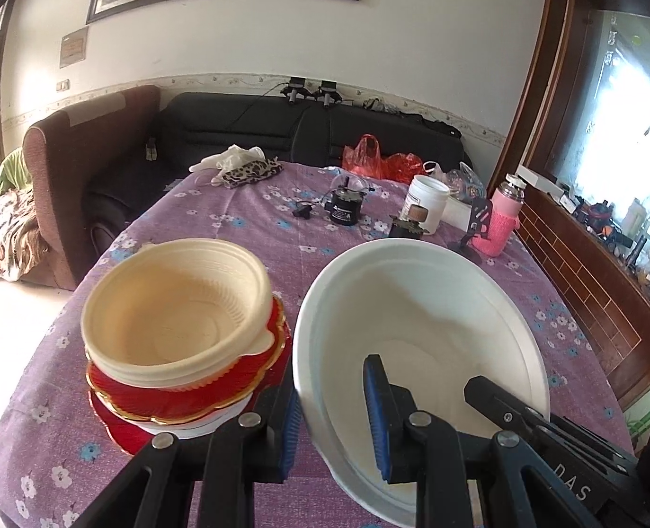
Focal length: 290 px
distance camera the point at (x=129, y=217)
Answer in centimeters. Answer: About 110.7 centimeters
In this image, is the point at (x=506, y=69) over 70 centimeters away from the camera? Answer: Yes
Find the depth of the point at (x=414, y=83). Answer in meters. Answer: About 1.508 meters
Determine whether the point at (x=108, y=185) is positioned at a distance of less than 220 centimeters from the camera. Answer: Yes
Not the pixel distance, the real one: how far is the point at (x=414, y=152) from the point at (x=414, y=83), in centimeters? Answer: About 51.1 centimeters
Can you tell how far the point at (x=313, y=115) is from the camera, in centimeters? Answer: About 143.6 centimeters
